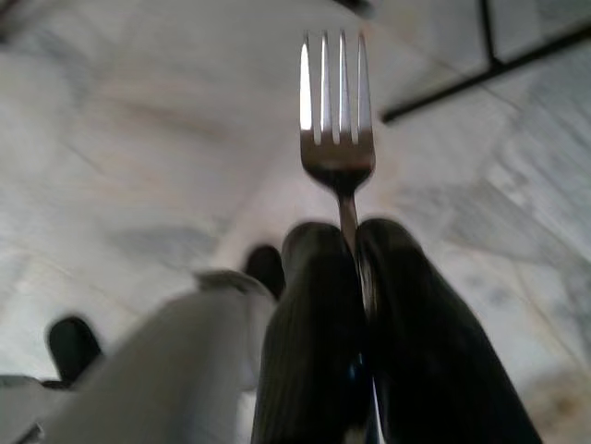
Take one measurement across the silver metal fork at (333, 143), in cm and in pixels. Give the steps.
Actual size ≈ 2.3 cm
Edges: (301, 145), (372, 141)
Size in pixels = √((372 − 301)² + (145 − 141)²) = 71 px
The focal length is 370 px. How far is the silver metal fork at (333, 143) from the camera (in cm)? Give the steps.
Distance from the camera = focal length × actual size / size in pixels = 370 × 2.3 / 71 = 12.0 cm
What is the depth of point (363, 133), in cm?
11.8
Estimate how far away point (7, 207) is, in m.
0.64
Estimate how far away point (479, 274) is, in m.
0.66
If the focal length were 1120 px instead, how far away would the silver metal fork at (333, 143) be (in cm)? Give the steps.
Distance from the camera = focal length × actual size / size in pixels = 1120 × 2.3 / 71 = 36.3 cm
